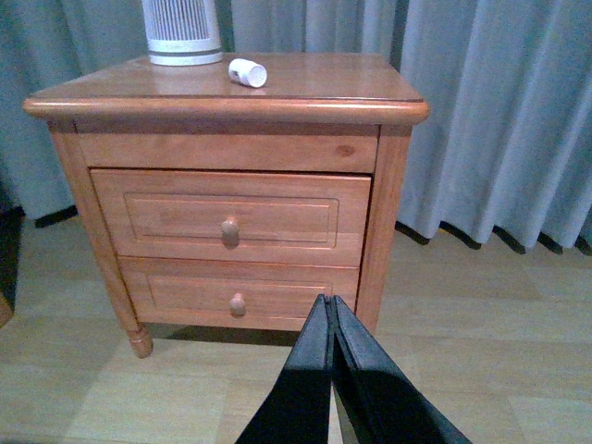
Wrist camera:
Input: Depth reading at point x=96, y=332? [centimetres] Reply in plain English.
Output: The depth of point x=96, y=332 is 76.3cm.
Input: If I'm looking through this camera, how far away is point x=317, y=342? [centimetres] Reply in plain English.
Output: The z-distance from the camera to point x=317, y=342 is 7.8cm.
Input: If you measured from the camera, would point x=347, y=211 or point x=405, y=209 be closer? Reply in plain English.
Output: Out of point x=347, y=211 and point x=405, y=209, closest to the camera is point x=347, y=211.
Input: Estimate the camera's range to point x=566, y=423. [centimetres] Reply in plain English.
Output: The z-distance from the camera to point x=566, y=423 is 59.9cm.
